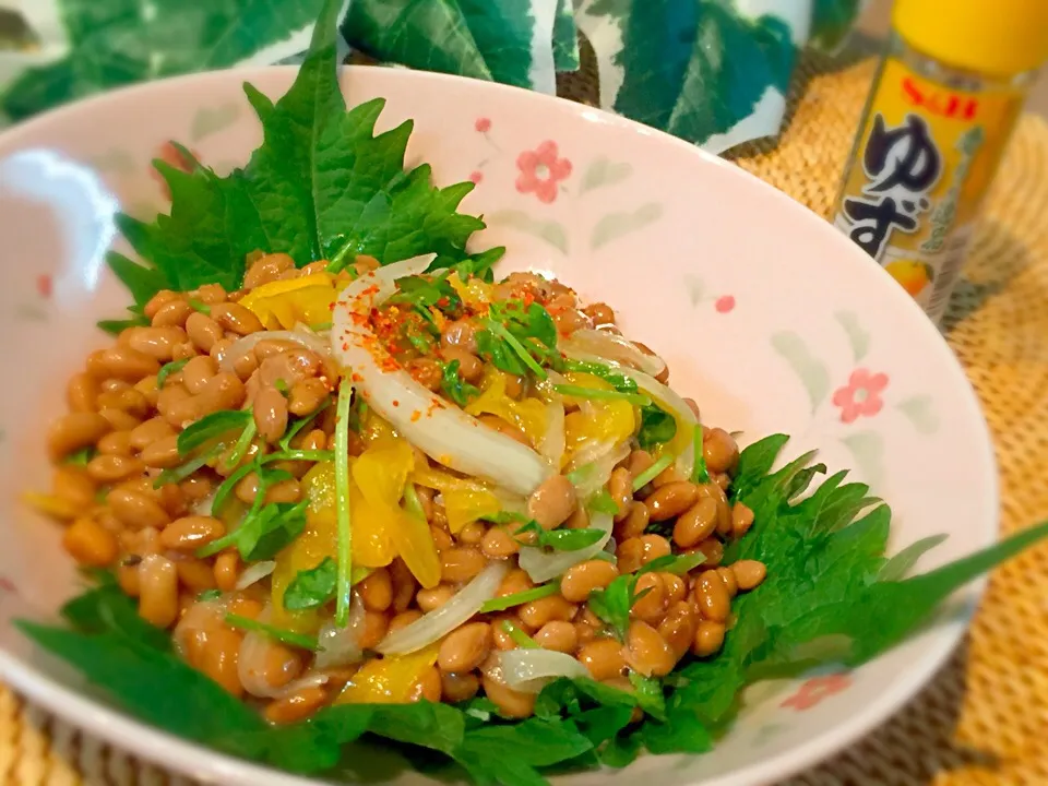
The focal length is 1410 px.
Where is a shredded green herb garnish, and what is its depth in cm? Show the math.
Location: (342, 503)
Edge pixels: (342, 626), (344, 379)
Apparent size = √((344 − 342)² + (626 − 379)²) = 247 px
Physical size ≈ 4.5 cm
Distance = focal length × physical size / apparent size = 1410 × 4.5 / 247 = 25.7 cm
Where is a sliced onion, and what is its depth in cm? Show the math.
Location: (418, 401)
Edge pixels: (340, 296), (523, 495)
Apparent size = √((523 − 340)² + (495 − 296)²) = 270 px
Physical size ≈ 5.1 cm
Distance = focal length × physical size / apparent size = 1410 × 5.1 / 270 = 26.6 cm
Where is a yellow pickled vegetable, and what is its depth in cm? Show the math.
Location: (325, 543)
Edge pixels: (282, 626), (356, 486)
Apparent size = √((356 − 282)² + (626 − 486)²) = 158 px
Physical size ≈ 2.9 cm
Distance = focal length × physical size / apparent size = 1410 × 2.9 / 158 = 25.9 cm
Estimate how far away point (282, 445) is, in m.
0.263
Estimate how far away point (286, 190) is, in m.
0.321
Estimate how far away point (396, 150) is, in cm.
32.3
